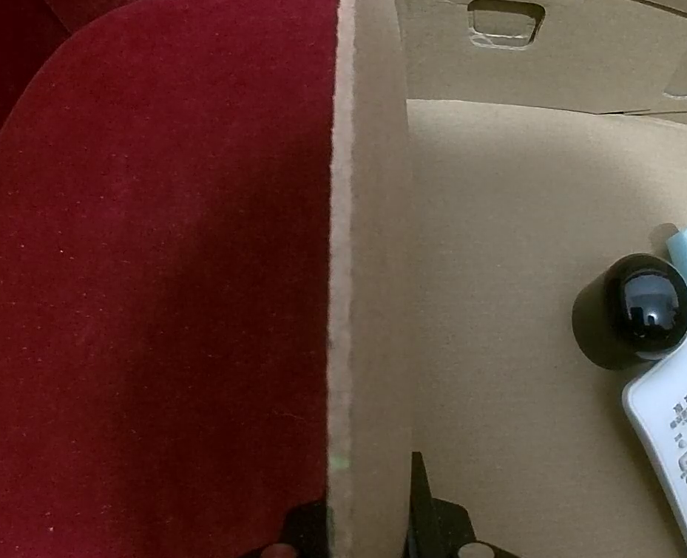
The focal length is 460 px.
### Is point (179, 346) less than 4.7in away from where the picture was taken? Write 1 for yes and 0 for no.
0

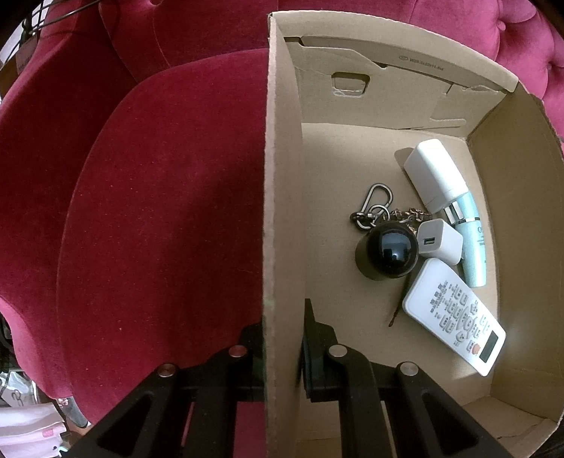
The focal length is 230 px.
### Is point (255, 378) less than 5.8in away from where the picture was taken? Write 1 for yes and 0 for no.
1

